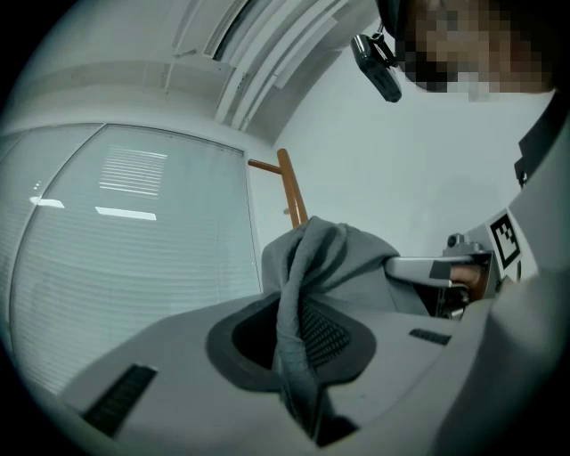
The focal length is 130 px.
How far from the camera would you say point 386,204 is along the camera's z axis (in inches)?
16.35

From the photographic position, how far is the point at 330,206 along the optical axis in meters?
0.61

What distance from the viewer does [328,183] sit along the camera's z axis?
0.63 m

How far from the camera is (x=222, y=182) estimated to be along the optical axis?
648mm

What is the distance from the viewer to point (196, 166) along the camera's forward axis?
0.59 meters

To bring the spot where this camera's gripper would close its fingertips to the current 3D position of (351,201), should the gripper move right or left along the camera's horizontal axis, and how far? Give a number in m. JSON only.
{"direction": "right", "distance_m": 0.269}

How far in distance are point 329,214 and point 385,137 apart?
1.344 ft

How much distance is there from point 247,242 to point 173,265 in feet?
0.96

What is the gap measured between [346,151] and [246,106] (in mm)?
915

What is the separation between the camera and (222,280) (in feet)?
1.41

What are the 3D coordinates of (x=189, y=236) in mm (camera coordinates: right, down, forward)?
(-357, 35, 435)

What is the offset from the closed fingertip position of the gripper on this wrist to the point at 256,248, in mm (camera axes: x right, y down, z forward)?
(-130, 36, 450)

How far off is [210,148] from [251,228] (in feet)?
1.98

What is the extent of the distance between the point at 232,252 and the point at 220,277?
10.7cm

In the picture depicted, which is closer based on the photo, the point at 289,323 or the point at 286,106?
the point at 289,323

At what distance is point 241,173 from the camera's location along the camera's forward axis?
2.501 feet

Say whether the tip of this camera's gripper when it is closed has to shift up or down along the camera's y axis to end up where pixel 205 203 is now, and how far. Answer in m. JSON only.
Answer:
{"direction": "up", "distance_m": 0.158}

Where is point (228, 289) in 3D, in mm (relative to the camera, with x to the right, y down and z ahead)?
(-201, 218, 428)

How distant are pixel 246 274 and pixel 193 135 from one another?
0.87 metres

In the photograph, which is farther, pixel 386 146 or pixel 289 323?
pixel 386 146

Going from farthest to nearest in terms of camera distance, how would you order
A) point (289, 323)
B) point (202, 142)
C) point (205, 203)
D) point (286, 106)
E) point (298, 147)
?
point (286, 106), point (298, 147), point (202, 142), point (205, 203), point (289, 323)

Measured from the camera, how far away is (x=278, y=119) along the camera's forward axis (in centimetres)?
113.2

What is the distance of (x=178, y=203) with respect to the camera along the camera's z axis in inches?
17.97

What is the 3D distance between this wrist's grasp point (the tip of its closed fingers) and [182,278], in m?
0.44

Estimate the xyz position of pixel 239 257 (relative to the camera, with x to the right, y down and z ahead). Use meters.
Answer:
(-0.183, 0.121, 0.507)

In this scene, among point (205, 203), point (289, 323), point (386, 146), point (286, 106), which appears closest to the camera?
point (289, 323)

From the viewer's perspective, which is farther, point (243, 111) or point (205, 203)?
point (243, 111)
